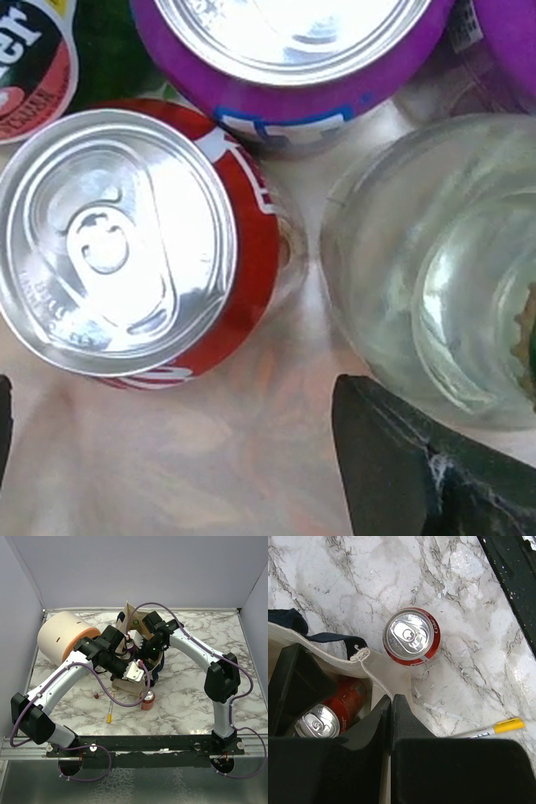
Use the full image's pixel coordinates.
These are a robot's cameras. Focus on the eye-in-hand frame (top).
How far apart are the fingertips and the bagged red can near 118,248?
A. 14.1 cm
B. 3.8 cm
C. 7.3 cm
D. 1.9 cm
B

